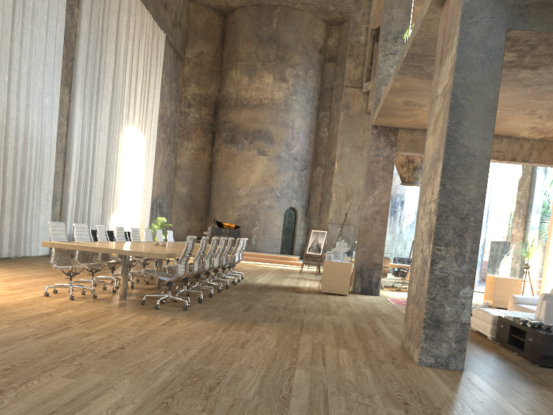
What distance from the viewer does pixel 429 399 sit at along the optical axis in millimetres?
4253

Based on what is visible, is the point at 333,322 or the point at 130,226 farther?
the point at 130,226

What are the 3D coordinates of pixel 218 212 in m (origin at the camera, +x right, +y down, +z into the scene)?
(-2.78, 0.25, 27.75)

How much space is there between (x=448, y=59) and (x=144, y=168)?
17651 mm

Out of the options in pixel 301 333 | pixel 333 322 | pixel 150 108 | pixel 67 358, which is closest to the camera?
pixel 67 358

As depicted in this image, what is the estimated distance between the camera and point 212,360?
4.84 metres

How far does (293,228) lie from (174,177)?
6.12 m

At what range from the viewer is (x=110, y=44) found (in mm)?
18176

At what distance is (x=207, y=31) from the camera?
2847 centimetres

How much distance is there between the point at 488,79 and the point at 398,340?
317 cm

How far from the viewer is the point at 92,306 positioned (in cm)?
726

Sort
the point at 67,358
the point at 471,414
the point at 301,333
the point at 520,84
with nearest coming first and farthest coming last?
the point at 471,414
the point at 67,358
the point at 301,333
the point at 520,84

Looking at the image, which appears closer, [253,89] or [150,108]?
[150,108]

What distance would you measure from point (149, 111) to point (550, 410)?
20.1m

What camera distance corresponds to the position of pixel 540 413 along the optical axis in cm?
415

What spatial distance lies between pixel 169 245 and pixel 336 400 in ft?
25.1

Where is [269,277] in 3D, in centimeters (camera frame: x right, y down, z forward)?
(-21, 192, 1562)

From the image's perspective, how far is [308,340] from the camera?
6.33 meters

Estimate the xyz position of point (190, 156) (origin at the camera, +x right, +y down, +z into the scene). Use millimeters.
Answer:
(-4103, -2406, 27942)

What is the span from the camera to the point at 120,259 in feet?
34.1

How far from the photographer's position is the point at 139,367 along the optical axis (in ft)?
14.3

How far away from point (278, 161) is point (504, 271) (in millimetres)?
13270

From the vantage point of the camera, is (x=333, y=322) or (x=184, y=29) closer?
(x=333, y=322)
